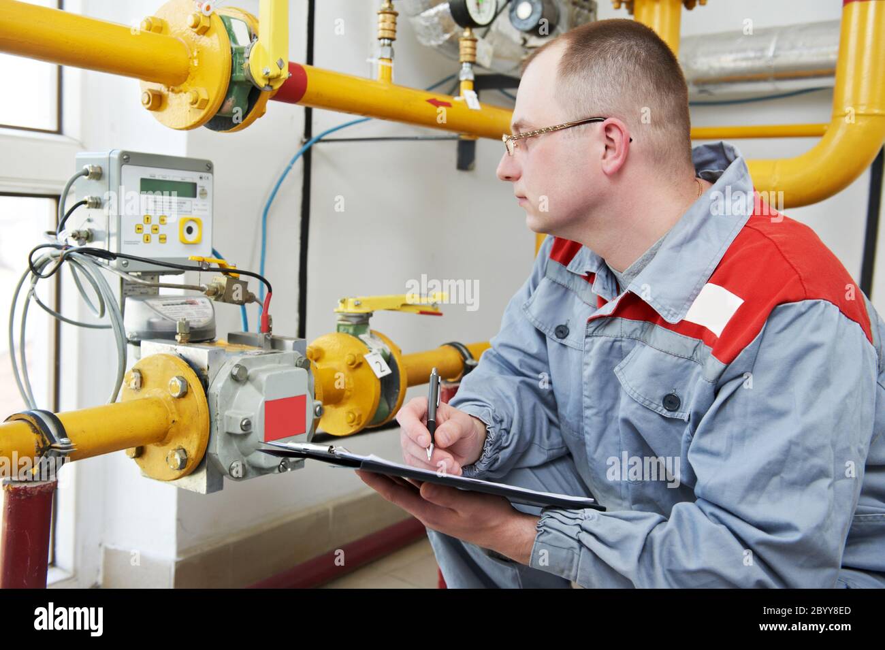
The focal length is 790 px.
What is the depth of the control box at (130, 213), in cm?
115.3
